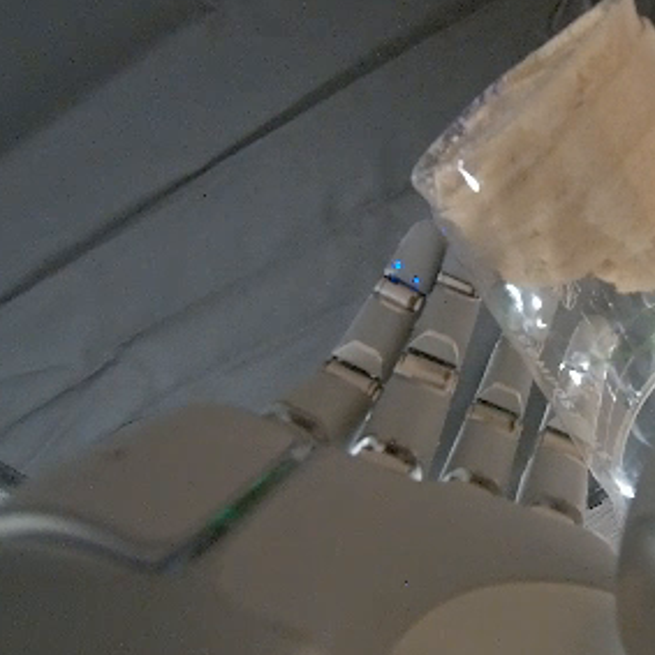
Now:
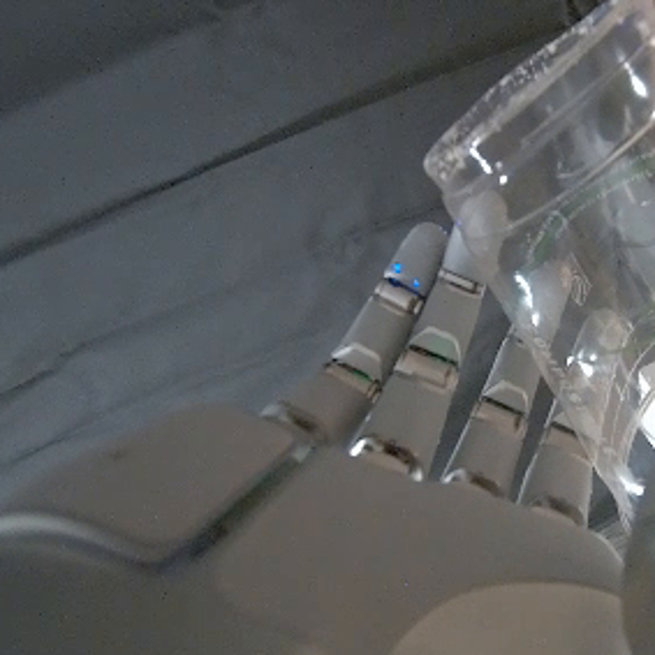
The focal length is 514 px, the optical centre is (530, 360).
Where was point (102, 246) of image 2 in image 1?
[142, 241]
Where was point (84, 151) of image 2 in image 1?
[113, 154]
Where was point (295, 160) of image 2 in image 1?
[303, 139]
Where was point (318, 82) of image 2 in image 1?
[315, 58]
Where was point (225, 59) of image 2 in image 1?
[225, 47]
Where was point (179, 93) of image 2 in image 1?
[188, 87]
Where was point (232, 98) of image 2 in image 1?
[237, 85]
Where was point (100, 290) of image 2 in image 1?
[146, 282]
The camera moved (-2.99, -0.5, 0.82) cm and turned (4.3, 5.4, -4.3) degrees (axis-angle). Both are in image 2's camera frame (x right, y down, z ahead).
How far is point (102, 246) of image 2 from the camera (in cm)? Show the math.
Match in image 1: (142, 241)
Lens distortion: small, but non-square pixels can throw off triangulation
Estimated depth: about 44.2 cm
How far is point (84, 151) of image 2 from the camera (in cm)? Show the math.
Match in image 1: (113, 154)
Lens distortion: small, but non-square pixels can throw off triangulation
Estimated depth: about 40.0 cm
